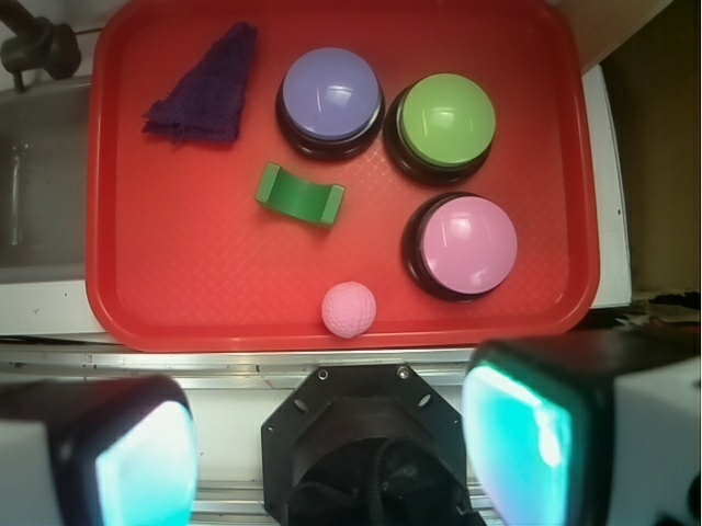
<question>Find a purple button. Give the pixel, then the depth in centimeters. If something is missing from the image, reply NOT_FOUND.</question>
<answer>(330, 98), 27.4cm</answer>
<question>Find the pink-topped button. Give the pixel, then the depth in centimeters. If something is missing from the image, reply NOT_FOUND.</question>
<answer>(468, 246), 27.4cm</answer>
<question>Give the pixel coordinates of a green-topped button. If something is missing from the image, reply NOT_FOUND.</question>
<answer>(445, 122)</answer>
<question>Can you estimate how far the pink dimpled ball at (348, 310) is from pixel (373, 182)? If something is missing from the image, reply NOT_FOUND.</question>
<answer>Looks like 11.2cm.</answer>
